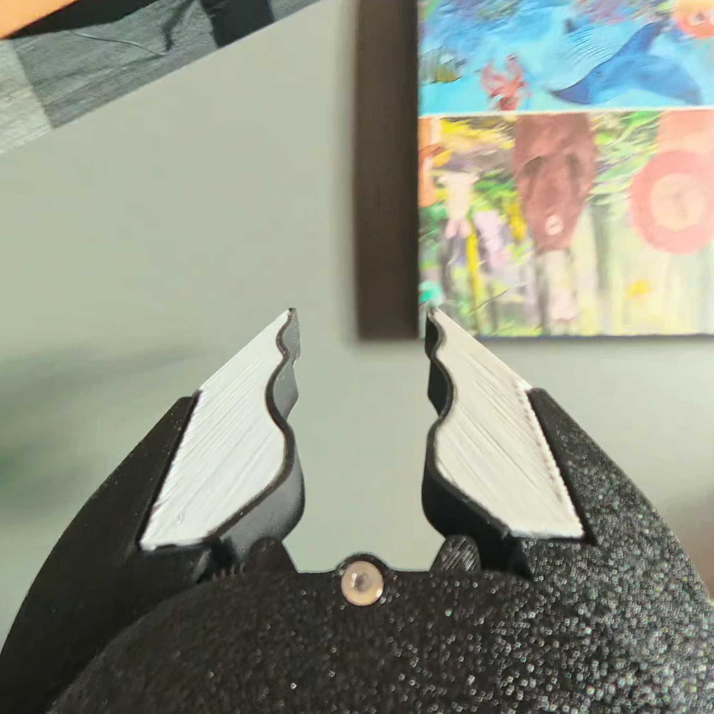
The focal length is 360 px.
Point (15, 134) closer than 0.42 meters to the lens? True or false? False.
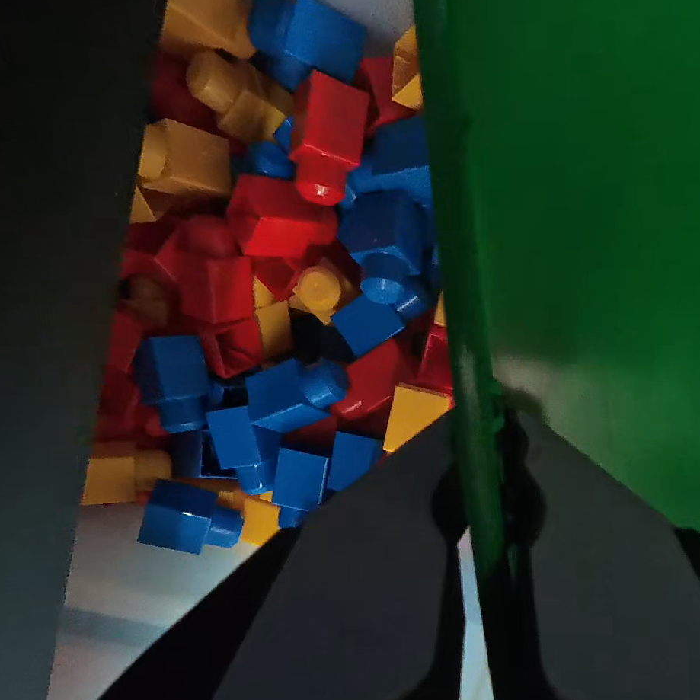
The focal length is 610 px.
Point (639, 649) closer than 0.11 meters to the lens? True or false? True.
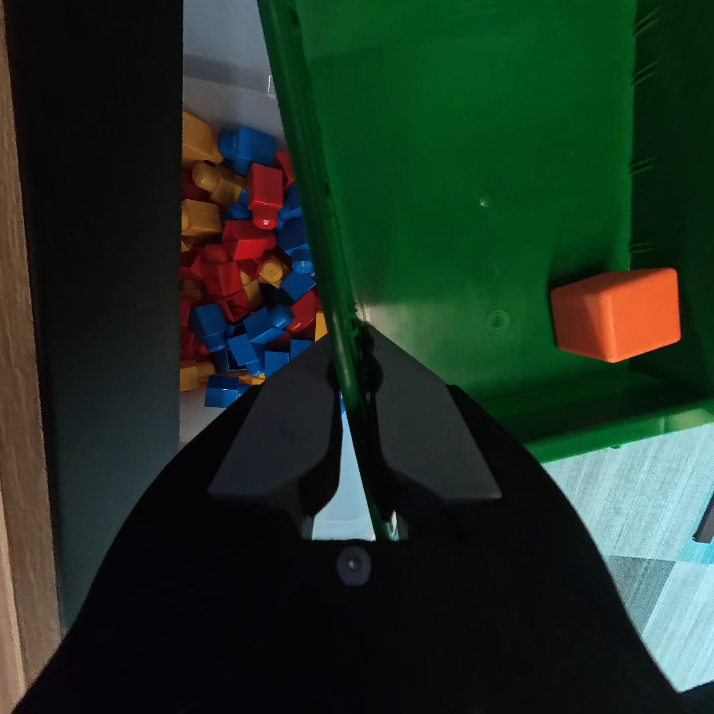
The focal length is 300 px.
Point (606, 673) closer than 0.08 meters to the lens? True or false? True.
